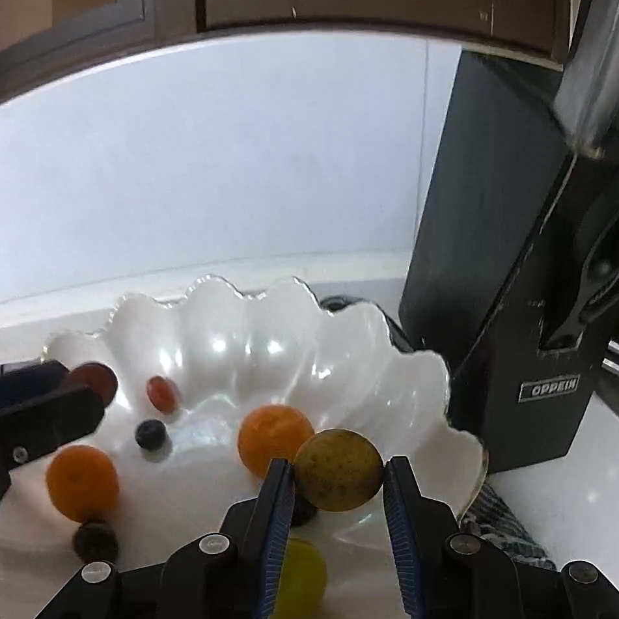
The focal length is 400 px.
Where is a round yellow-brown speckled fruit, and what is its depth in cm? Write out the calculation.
Location: (340, 469)
Opposite edges: (331, 428), (347, 511)
Span in the image = sqrt((347 - 331)**2 + (511 - 428)**2) = 85 px
True span ~ 2.5 cm
Distance = focal length * true span / span in the image = 400 * 2.5 / 85 = 11.8 cm
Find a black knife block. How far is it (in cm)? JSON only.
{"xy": [522, 277], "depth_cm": 15.0}
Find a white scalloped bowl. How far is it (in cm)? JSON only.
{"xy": [229, 342], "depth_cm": 27.7}
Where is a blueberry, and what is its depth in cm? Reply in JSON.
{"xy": [151, 433], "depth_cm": 23.6}
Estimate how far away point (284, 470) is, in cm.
11.2
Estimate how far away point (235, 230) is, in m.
0.30
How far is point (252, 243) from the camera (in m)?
0.32
